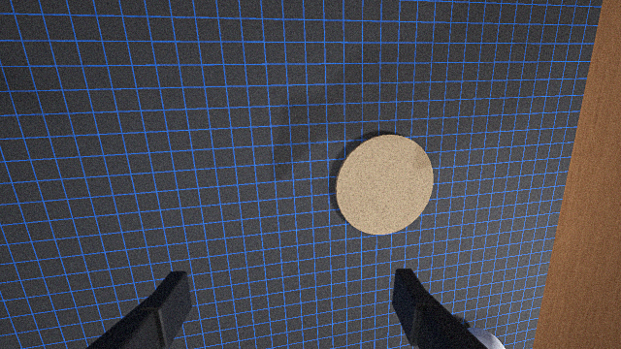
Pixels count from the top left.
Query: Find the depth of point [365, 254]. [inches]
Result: 8.5 in, roughly.
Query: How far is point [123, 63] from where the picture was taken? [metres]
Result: I'd say 0.155 m.
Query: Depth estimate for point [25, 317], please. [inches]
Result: 7.0 in, roughly.
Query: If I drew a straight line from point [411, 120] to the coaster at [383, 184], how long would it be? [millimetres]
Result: Looks like 56 mm.
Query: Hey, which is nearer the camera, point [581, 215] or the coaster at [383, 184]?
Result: Going with the coaster at [383, 184].
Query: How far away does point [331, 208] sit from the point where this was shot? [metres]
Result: The depth is 0.201 m.
